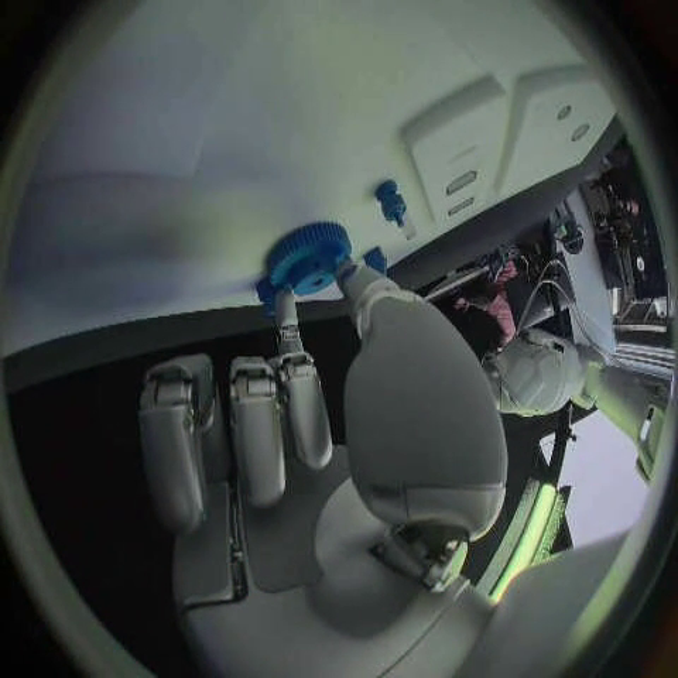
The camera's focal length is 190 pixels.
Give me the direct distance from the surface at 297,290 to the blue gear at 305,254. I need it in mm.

Straight line: 26 millimeters.

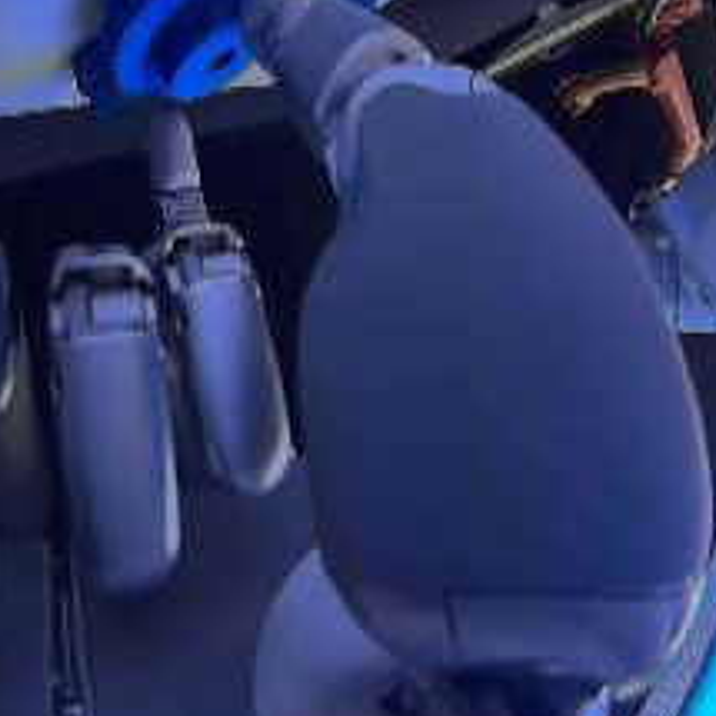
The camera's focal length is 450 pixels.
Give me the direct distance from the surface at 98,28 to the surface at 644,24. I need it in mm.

Straight line: 1449 millimeters.

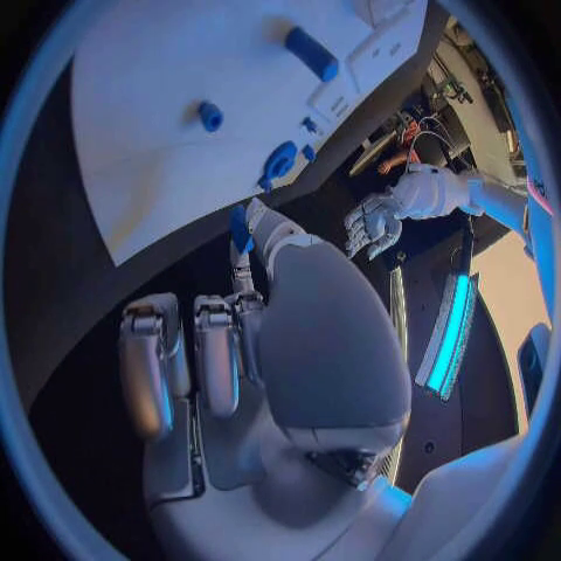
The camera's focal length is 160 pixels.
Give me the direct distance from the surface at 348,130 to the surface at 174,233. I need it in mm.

Straight line: 421 millimeters.

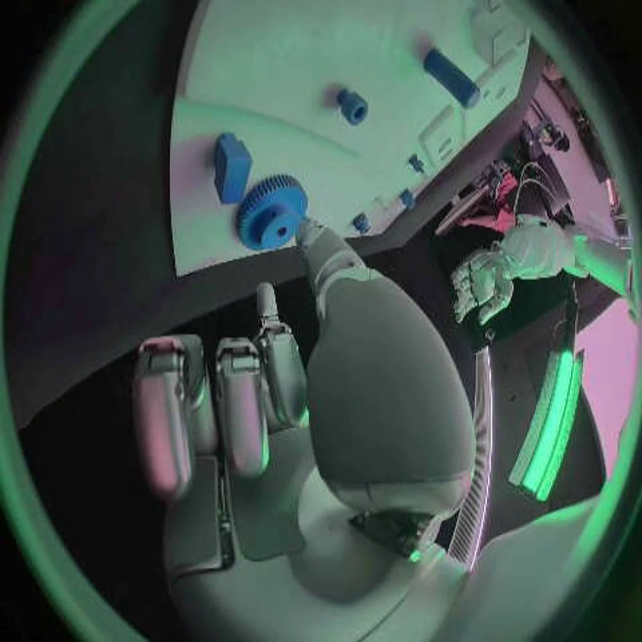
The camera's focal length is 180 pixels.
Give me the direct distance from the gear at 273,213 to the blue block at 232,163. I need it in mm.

Straight line: 57 millimeters.

